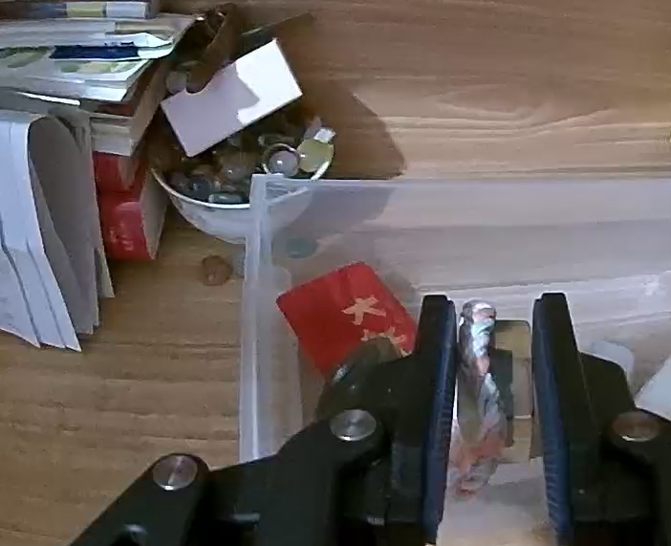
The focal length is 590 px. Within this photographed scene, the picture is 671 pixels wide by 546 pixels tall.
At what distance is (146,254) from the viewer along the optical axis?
0.328 meters

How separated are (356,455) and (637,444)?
37 mm

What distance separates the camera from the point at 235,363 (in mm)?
300

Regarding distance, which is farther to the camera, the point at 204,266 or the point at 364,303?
the point at 204,266

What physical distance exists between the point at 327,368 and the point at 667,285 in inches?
8.92

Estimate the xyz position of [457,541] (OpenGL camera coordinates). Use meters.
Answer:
(0.044, -0.116, -0.230)

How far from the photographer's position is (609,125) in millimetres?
407

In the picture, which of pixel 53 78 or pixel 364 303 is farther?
pixel 364 303

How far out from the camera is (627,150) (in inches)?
16.65

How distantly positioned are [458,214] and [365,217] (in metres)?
0.048

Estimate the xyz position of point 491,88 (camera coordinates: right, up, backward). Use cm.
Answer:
(10.6, 12.8, -38.2)

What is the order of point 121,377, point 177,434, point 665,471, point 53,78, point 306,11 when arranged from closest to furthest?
point 665,471 < point 53,78 < point 177,434 < point 121,377 < point 306,11

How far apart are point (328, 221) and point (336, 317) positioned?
48 millimetres

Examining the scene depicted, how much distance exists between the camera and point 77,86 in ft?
0.756

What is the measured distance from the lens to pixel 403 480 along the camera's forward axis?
0.245 feet

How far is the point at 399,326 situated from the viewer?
286 mm

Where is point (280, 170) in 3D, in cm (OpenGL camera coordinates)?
(-3.1, 5.5, -32.3)

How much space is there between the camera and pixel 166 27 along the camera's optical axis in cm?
26.1

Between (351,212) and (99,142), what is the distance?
0.442 ft

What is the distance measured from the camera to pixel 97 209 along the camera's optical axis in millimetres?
296

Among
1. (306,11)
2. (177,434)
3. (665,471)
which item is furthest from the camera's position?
(306,11)
